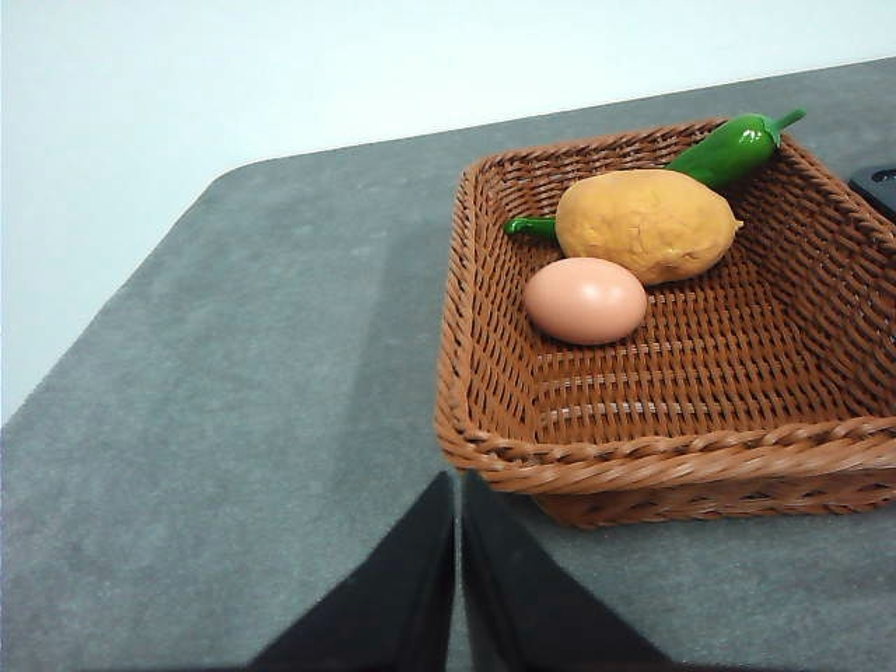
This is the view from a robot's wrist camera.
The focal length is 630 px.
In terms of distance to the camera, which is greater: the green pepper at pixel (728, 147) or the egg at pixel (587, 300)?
The green pepper, it's more distant.

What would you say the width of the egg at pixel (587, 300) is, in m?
0.059 meters

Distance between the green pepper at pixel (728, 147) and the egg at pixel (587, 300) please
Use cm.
Straight line: 14.3 centimeters.

